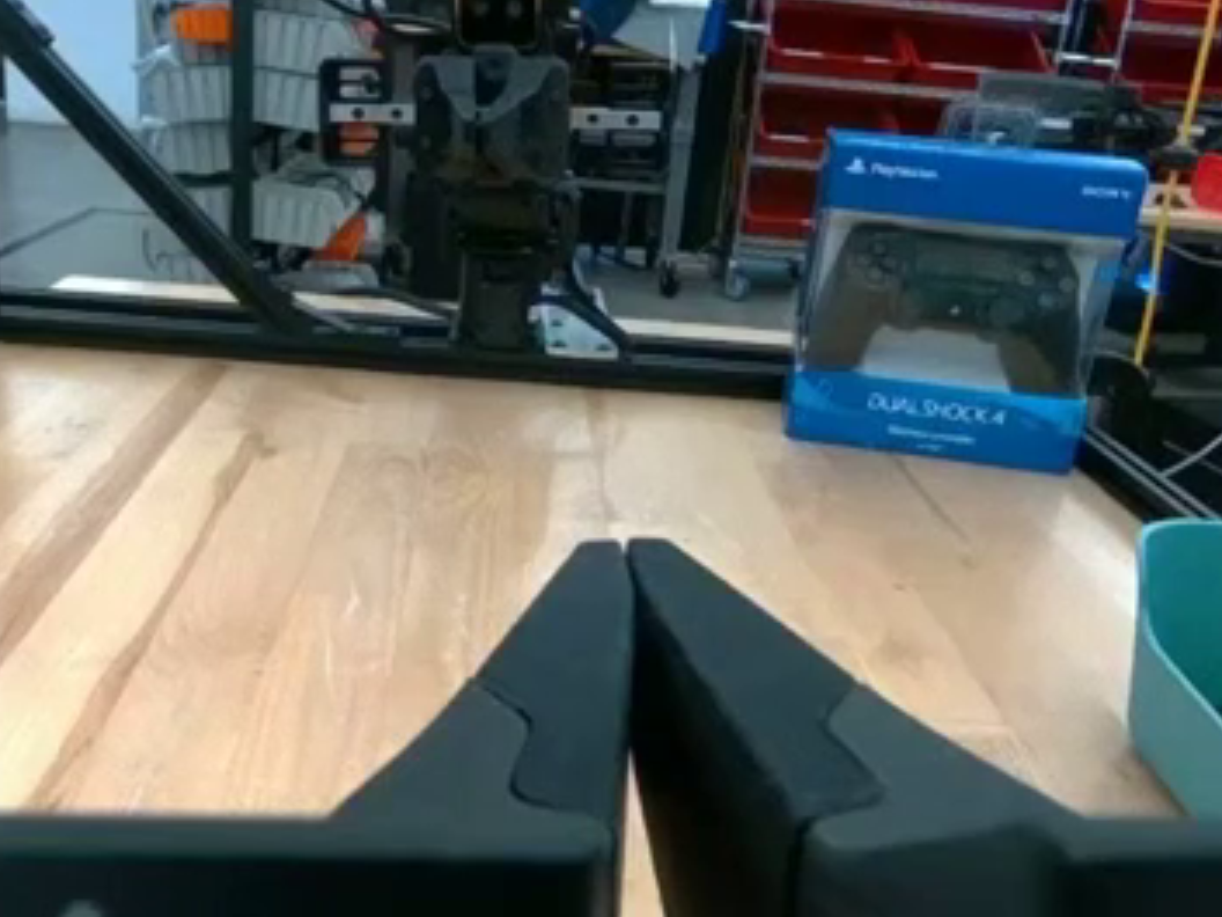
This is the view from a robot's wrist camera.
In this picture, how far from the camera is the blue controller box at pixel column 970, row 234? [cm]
63.1 centimetres or so.
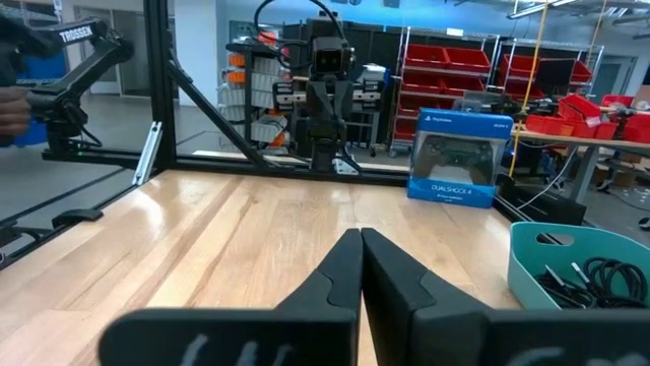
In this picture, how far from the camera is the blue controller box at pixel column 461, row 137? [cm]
62.7 centimetres or so.
